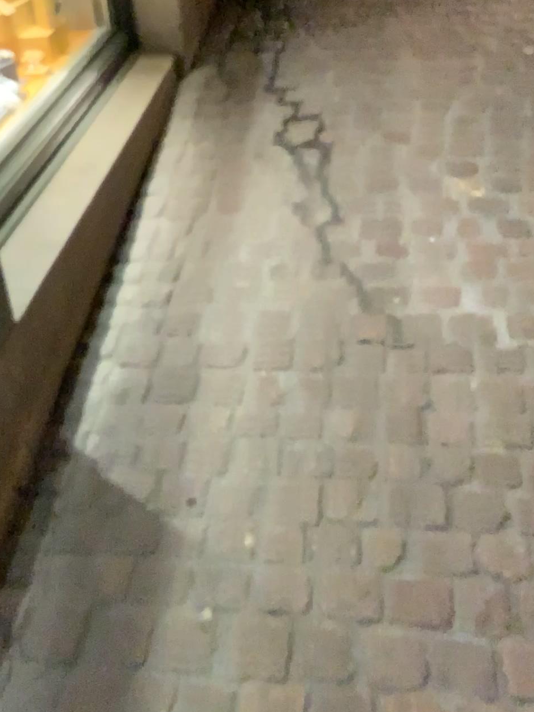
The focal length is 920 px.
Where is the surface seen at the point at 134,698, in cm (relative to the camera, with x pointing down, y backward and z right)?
(51, -135, -20)

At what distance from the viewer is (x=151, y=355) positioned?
2.00m

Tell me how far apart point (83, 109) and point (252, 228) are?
0.68 metres

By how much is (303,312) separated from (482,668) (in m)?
0.94

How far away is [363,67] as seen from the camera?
317 cm

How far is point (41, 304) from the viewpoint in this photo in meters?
1.83

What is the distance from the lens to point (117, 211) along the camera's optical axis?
2.45 m

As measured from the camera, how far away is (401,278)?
217cm

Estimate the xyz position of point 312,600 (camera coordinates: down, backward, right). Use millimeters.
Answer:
(393, -1472, 73)

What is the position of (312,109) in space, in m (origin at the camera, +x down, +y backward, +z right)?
(-0.79, -2.93, 0.14)

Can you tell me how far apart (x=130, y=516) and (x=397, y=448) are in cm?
51

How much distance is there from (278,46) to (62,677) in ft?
8.47

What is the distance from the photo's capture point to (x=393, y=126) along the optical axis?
9.21 ft

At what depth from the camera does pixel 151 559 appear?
5.11 ft

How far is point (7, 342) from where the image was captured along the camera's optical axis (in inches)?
64.4

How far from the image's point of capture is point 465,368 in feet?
6.25
